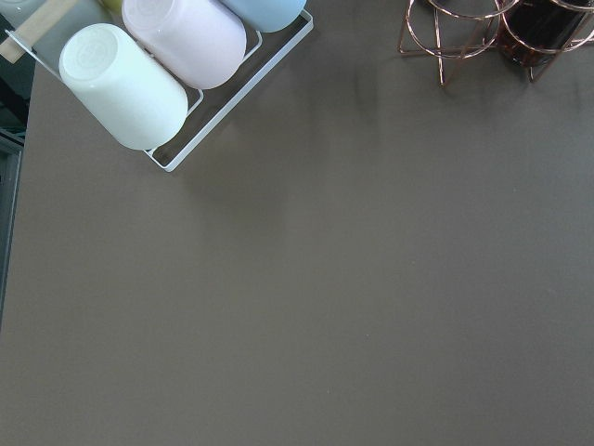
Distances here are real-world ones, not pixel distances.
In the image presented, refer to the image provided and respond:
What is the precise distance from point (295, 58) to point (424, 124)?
0.156 m

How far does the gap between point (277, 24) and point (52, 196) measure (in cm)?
30.0

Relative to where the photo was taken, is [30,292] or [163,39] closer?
[163,39]

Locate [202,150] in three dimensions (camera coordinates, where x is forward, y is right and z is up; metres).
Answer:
(0.461, -0.101, 0.081)

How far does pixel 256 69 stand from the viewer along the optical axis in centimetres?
46.9

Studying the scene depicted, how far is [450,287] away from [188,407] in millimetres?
278

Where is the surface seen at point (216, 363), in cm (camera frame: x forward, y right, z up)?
(42.3, -7.9, -13.5)

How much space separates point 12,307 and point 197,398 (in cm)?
21.9

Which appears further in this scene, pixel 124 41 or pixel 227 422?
pixel 227 422

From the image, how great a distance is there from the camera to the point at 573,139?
42.9cm

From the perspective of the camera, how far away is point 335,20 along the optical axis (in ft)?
1.549

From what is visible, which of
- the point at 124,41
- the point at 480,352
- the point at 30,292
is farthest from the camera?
the point at 30,292

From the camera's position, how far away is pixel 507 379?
0.398m

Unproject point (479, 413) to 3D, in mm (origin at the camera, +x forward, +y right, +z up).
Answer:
(395, 167, -172)

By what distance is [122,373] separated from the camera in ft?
1.408

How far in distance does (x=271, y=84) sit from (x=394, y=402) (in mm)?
346

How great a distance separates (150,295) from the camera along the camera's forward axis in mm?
440

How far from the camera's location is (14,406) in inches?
17.05

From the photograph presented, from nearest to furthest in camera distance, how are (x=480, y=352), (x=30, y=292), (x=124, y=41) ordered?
(x=124, y=41)
(x=480, y=352)
(x=30, y=292)

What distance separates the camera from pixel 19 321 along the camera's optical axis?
447mm

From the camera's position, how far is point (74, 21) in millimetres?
359

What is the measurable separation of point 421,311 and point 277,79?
0.284 m

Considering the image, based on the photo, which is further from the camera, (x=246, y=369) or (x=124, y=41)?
(x=246, y=369)
